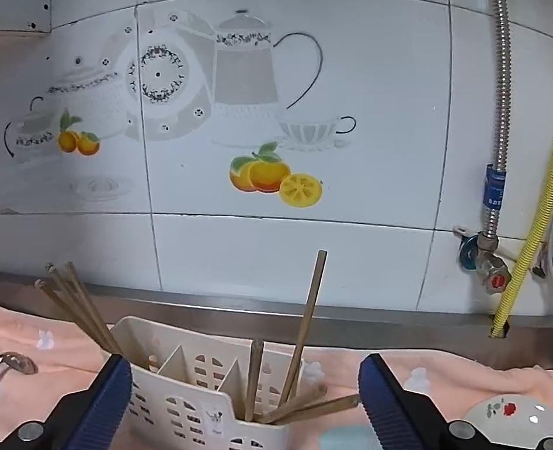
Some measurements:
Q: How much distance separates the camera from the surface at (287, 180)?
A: 38.5cm
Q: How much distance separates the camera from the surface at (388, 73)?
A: 33.1cm
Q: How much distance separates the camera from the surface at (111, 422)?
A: 8.6cm
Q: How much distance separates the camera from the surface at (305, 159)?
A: 37.4cm
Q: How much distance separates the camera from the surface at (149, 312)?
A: 43.7cm
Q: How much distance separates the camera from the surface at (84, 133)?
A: 38.5cm
